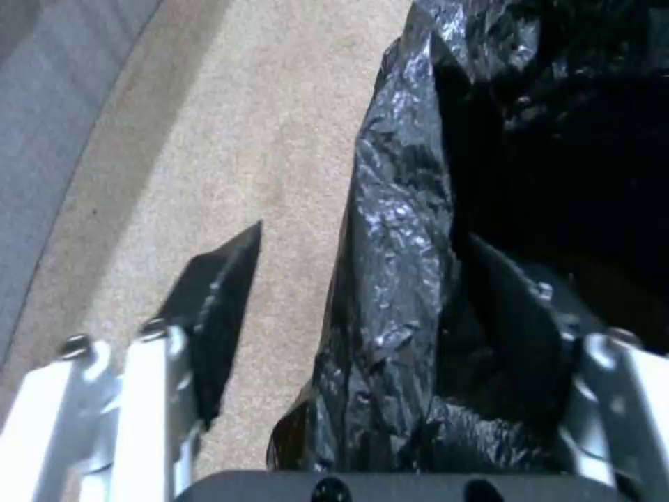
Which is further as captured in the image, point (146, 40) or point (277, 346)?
point (146, 40)

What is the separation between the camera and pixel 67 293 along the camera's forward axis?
0.37 metres

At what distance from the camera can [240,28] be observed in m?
0.49

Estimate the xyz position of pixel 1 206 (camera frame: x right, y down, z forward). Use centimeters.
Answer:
(-31.8, -3.3, 32.1)

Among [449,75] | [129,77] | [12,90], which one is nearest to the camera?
[449,75]

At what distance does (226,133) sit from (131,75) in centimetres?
15.9

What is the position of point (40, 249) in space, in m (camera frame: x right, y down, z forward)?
(-0.321, -0.002, 0.366)

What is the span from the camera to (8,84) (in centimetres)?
31.9

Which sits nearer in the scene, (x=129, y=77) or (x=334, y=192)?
(x=334, y=192)

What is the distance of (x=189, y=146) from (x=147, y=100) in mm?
88

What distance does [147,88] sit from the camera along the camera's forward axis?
45.5 cm

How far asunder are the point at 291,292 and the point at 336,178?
0.12 meters

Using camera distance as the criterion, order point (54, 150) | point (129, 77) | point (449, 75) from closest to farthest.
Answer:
point (449, 75) < point (54, 150) < point (129, 77)

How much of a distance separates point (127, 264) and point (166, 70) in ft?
0.71

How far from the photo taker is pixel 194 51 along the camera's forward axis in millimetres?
475

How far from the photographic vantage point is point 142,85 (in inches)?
17.98

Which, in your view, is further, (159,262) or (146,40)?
(146,40)

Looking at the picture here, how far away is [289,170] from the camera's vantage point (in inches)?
16.31

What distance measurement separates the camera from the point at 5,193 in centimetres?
32.5

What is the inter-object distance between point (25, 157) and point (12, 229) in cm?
5.6

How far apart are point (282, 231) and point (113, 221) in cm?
19.9

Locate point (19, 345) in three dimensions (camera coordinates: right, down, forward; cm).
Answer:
(-32.9, 7.2, 35.0)

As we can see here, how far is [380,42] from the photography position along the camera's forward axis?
0.48m
